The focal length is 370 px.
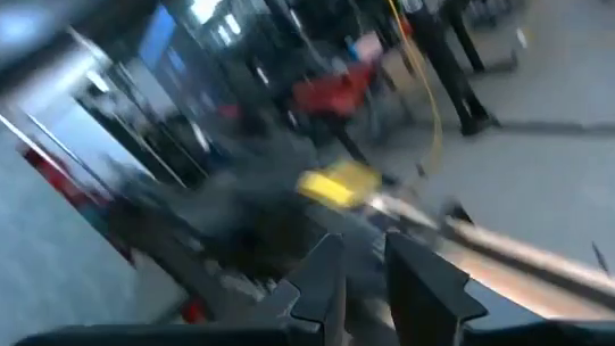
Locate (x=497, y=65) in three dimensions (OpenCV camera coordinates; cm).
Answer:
(157.1, -88.9, 296.5)

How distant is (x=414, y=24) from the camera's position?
2.22 meters

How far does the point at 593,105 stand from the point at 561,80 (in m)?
0.46

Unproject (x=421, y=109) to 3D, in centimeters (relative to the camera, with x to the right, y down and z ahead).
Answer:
(103.4, -57.1, 330.5)

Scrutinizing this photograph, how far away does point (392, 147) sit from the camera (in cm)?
307.1

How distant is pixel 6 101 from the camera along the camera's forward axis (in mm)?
2786

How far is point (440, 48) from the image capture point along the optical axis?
2.23 m

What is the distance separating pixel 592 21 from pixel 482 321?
11.336 ft

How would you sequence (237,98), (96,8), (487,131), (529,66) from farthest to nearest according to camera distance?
(96,8) > (529,66) > (487,131) > (237,98)

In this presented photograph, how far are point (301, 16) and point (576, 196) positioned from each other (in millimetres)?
2864

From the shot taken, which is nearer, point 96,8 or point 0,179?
point 0,179

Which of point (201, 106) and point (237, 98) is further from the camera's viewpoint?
point (201, 106)

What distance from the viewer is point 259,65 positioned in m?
3.57

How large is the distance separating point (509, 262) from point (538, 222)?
127.9 cm

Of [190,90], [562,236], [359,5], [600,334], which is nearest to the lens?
[600,334]

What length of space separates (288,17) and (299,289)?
3804mm

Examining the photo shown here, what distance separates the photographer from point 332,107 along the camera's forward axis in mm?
2287

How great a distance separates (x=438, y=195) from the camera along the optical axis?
2174 millimetres

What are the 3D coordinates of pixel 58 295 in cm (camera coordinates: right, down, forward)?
(-127.8, 63.1, 197.0)

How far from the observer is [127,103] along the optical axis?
311.5 centimetres

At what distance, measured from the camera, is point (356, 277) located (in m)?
0.27

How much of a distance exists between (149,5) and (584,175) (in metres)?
3.25

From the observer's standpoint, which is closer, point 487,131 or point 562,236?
point 562,236
